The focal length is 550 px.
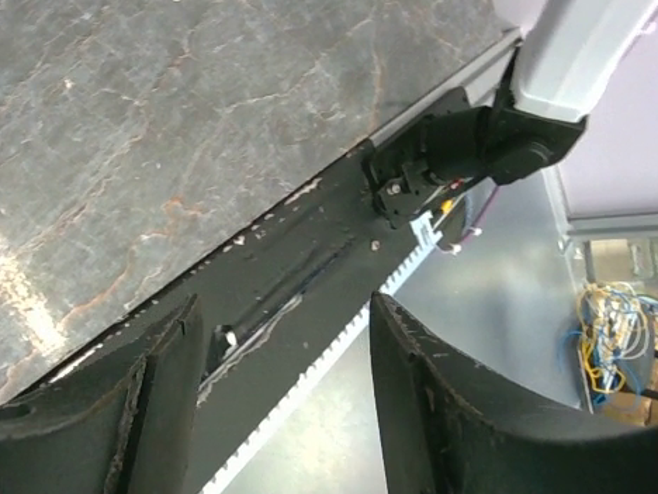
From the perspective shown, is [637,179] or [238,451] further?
[637,179]

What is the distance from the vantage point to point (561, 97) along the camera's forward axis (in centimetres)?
38.8

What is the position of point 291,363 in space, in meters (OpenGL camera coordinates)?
(-0.027, -0.083, -0.392)

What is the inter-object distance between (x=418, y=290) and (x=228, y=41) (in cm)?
27.9

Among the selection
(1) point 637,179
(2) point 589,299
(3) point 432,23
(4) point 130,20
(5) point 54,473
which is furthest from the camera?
(2) point 589,299

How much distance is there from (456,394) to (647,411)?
2.842 m

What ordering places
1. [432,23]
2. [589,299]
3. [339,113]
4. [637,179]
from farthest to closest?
[589,299], [637,179], [432,23], [339,113]

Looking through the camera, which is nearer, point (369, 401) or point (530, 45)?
point (530, 45)

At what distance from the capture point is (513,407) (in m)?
0.077

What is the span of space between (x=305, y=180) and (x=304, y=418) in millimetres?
175

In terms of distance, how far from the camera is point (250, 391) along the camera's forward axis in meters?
0.363

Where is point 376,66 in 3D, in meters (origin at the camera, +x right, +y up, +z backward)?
(0.041, 0.160, -0.491)

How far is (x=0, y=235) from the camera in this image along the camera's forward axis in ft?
0.837

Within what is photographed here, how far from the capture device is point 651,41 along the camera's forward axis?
651 millimetres

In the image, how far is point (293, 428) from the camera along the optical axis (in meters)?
0.392

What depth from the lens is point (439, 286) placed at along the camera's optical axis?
54.7 cm

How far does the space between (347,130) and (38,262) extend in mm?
270

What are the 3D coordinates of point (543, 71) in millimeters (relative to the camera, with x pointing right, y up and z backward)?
(143, 118, -376)

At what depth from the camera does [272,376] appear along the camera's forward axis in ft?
1.239

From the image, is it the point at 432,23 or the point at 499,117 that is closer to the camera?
the point at 499,117

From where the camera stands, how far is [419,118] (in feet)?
1.717

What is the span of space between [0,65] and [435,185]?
14.69 inches

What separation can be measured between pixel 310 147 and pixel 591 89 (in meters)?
0.197
